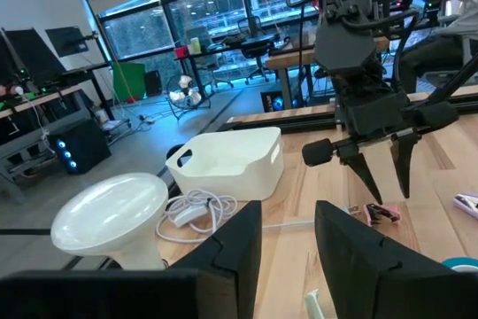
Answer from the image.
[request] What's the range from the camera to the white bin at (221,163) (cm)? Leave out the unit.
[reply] 62.2
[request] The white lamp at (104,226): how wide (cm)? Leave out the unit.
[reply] 8.1
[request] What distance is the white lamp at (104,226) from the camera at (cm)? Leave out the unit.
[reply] 21.5
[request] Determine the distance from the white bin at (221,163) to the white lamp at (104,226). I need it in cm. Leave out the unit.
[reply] 41.1
